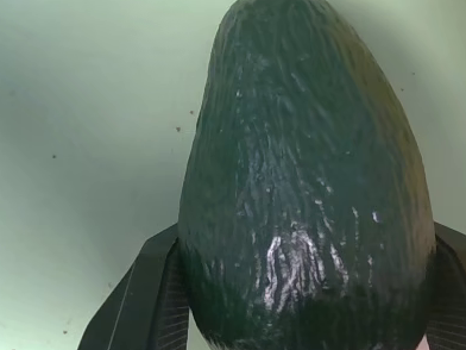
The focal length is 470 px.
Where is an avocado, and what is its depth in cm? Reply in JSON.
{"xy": [308, 238], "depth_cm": 8.5}
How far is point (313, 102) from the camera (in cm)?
8.8
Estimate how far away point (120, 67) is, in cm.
12.2
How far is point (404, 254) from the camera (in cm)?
8.9
